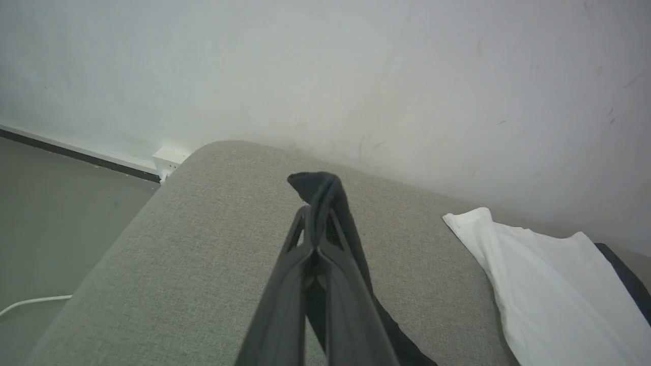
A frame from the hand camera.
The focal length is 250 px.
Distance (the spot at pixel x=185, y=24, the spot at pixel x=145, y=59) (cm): 14.5
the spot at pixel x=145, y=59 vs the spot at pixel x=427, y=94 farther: spot at pixel x=145, y=59
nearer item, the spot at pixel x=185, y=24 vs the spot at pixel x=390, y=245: spot at pixel x=390, y=245
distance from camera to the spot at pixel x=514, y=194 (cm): 56.3
